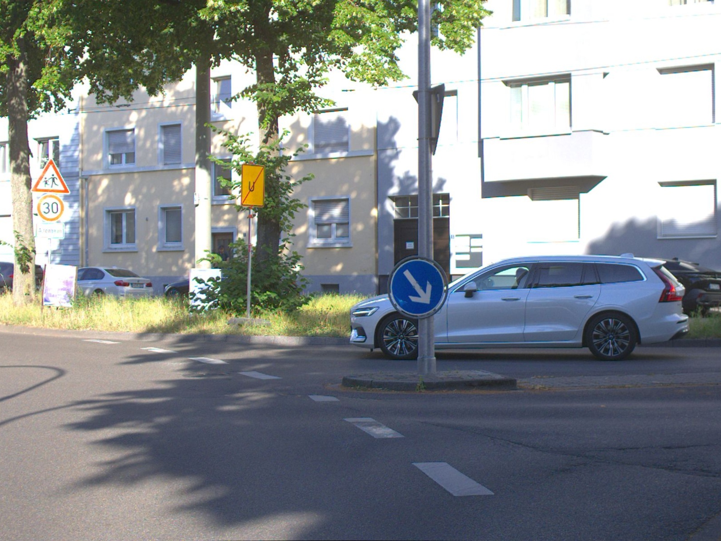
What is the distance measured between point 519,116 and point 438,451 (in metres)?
34.1

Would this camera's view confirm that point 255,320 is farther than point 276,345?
Yes

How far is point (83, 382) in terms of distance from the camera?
61.5 feet

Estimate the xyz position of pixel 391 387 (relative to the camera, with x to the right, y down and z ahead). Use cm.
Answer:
(33, 123, 1629)

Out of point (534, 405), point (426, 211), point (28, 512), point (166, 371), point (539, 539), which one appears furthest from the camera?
point (426, 211)

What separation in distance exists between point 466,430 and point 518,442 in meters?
0.77

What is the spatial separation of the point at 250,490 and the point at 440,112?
3874 centimetres

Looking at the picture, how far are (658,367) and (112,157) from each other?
133 feet

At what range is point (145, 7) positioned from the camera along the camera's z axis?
30216 mm

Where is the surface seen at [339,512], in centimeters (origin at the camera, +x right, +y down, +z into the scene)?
(-12, 141, 903)

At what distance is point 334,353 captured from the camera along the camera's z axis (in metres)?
23.0

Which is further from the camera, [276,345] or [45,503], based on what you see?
[276,345]

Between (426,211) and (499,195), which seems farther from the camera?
(426,211)

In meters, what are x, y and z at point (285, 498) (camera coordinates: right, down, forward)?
(-0.46, 1.40, 9.58)

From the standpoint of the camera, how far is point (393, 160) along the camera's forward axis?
48.7 metres

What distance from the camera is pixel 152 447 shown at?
1203 cm

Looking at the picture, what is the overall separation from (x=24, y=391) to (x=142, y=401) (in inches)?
85.7

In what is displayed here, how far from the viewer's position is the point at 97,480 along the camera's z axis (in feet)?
33.7

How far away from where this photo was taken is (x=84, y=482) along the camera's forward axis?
33.5 feet

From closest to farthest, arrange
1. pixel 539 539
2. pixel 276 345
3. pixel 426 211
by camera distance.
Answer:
1. pixel 539 539
2. pixel 276 345
3. pixel 426 211

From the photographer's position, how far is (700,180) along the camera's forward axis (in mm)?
41844

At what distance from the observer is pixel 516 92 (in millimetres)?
44792

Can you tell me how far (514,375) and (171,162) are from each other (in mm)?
38494
